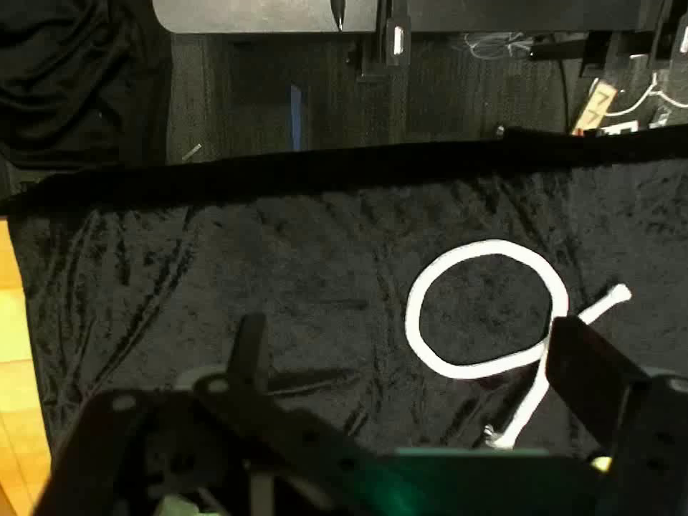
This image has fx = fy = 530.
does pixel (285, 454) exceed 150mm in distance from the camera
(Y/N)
N
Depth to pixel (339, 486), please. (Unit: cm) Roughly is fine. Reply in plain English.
In this image, the depth of pixel (339, 486) is roughly 8cm.
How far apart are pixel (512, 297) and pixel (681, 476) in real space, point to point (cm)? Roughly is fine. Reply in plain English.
The Euclidean distance from pixel (512, 297) to pixel (681, 476) measures 48cm.
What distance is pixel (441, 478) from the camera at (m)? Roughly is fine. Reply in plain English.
The range from the camera to pixel (441, 478) is 0.09m.
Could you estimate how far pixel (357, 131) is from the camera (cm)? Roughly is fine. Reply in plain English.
The camera is separated from pixel (357, 131) by 128cm.
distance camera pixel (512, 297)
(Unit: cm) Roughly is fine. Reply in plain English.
The camera is separated from pixel (512, 297) by 55cm.
